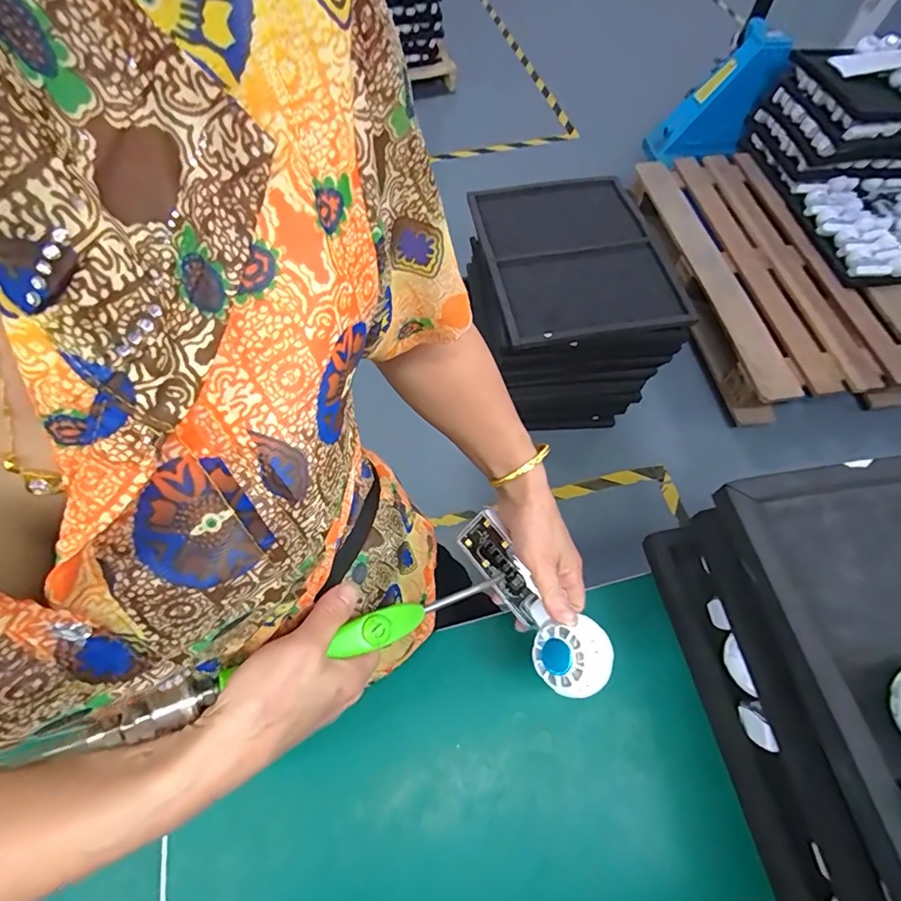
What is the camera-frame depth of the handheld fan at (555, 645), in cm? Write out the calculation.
Edges: (461, 532), (604, 687)
Actual size parallel to the image plane ≈ 18.8 cm
Size in the image = sqrt((604 - 461)^2 + (687 - 532)^2) = 211 px
Focal length ≈ 480 px
Distance from the camera = focal length * actual size / size in the image = 480 * 18.8 / 211 = 42.8 cm
